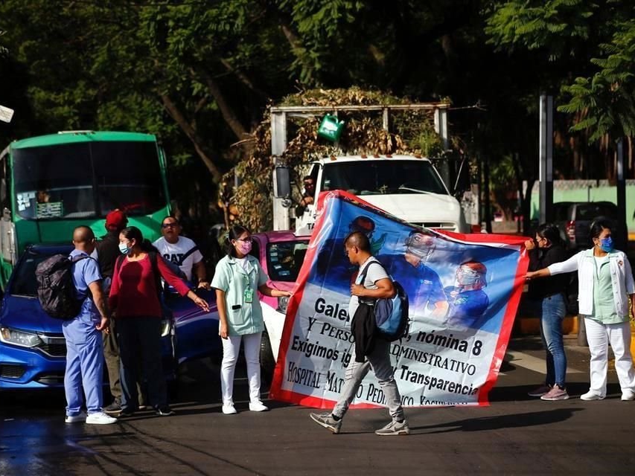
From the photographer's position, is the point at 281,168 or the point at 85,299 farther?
the point at 281,168

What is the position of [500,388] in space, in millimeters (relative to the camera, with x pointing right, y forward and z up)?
(1850, 11448, -1523)

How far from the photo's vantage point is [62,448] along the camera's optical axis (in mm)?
8560

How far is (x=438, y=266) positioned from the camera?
33.4 feet

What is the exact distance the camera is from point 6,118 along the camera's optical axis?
580 inches

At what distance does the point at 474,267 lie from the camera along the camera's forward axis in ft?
33.8

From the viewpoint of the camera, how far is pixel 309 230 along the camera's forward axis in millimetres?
15384

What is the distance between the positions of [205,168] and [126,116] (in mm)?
8009

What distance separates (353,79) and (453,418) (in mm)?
17516

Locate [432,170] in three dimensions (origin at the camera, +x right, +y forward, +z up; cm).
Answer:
(166, 1636, 97)

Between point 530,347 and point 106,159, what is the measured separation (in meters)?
8.73

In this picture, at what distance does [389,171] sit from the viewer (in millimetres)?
16243

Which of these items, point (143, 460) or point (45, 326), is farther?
point (45, 326)

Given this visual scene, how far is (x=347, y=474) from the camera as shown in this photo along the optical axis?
24.6ft

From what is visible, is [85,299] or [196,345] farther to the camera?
[196,345]

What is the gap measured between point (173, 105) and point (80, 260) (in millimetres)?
24632

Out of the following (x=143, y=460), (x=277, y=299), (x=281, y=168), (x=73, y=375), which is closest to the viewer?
(x=143, y=460)

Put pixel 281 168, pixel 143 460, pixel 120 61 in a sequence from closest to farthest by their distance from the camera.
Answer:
1. pixel 143 460
2. pixel 281 168
3. pixel 120 61

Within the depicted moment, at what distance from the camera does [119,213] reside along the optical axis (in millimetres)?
11436

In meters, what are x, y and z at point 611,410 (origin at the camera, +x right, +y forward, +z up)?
(2.59, 9.98, -1.53)

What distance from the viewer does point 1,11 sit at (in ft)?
111

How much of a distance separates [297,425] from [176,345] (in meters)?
1.95

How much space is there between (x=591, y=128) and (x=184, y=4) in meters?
14.5
